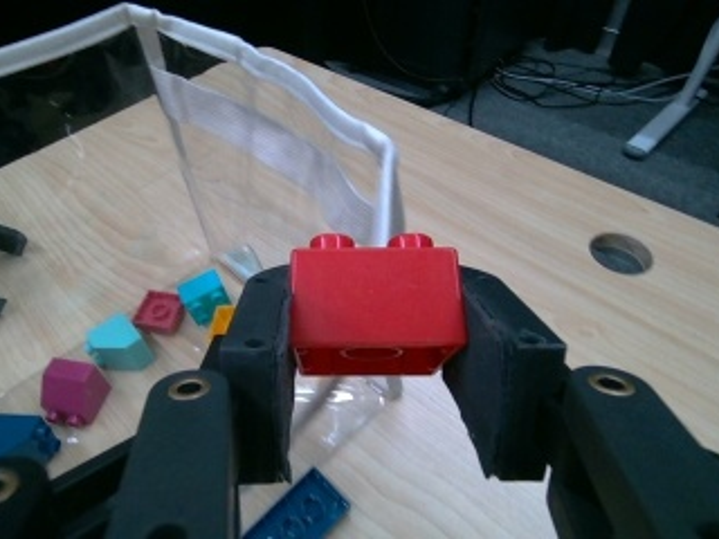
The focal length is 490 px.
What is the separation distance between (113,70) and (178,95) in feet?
0.12

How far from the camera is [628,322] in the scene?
1.238 feet

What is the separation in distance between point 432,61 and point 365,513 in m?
1.70

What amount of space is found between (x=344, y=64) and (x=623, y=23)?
1047 mm

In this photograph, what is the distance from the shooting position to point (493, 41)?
5.728ft

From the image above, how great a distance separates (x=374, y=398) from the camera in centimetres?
33.2

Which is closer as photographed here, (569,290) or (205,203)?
(205,203)

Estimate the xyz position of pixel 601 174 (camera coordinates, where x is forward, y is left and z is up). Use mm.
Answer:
(1554, -743, 295)

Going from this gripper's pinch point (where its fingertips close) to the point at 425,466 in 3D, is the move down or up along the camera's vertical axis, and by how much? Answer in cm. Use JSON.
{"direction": "down", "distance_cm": 11.4}

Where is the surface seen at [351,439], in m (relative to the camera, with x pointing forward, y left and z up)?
(0.313, 0.005, -0.109)

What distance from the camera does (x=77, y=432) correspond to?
1.022 feet

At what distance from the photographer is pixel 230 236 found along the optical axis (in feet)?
1.22

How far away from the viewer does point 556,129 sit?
172.0 cm

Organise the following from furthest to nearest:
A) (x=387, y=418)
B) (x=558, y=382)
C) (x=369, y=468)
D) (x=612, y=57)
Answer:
(x=612, y=57), (x=387, y=418), (x=369, y=468), (x=558, y=382)

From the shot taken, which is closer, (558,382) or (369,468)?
(558,382)

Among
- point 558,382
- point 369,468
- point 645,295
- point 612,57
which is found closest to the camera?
point 558,382

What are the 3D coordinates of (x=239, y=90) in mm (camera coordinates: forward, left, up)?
(274, 69, 102)

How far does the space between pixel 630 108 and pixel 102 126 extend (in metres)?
1.95

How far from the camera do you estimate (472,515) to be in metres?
0.28

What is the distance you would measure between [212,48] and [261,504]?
25.6 centimetres

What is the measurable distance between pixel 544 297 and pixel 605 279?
5.7 cm

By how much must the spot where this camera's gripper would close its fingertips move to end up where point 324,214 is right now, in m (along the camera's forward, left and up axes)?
(0.133, 0.019, 0.034)

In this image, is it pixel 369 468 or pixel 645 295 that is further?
pixel 645 295

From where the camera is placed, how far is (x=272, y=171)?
279mm

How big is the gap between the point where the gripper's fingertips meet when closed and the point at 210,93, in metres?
0.21

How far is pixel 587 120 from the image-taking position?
1.76 meters

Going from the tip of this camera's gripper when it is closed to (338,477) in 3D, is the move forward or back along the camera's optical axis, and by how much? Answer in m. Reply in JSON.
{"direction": "forward", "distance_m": 0.185}
